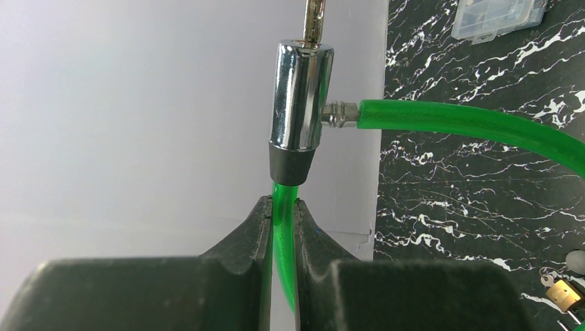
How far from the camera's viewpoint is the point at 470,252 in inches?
19.62

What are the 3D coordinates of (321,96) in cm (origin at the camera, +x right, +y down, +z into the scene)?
(1.3, -2.6, 11.0)

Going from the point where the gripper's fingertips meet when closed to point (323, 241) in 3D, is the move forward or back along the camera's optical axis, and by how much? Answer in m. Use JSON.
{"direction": "back", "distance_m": 0.060}

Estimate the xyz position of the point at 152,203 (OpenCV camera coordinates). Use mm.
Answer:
(-309, 80, 680)

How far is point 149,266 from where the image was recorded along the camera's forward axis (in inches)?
1.31

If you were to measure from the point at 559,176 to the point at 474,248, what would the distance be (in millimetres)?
167

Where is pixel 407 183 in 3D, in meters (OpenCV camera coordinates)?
(0.275, 0.034, 0.682)

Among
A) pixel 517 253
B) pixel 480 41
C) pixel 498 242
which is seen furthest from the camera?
pixel 480 41

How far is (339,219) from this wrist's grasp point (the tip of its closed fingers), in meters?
0.668

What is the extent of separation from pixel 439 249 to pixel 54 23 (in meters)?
0.931

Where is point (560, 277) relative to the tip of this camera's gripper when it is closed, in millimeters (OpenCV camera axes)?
(344, 119, 219)

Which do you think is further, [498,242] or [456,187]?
[456,187]

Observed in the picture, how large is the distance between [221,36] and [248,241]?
0.752 meters

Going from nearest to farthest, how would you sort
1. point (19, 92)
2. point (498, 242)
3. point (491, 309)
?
point (491, 309) < point (498, 242) < point (19, 92)

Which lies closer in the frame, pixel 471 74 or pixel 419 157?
pixel 471 74

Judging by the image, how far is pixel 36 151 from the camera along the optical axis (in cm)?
62.8

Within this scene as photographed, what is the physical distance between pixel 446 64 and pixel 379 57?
278mm

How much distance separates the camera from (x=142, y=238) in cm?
67.2

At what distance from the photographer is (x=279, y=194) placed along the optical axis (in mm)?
133

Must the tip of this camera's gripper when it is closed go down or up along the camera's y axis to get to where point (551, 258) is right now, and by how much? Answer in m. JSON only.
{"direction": "down", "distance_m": 0.099}

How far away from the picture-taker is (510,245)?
17.03 inches

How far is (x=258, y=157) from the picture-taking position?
0.745 metres

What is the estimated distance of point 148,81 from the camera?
689 millimetres

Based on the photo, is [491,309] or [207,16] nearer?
[491,309]

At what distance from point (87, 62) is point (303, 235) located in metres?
0.766

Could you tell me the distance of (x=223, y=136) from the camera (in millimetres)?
726

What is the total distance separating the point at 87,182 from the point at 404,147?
2.378ft
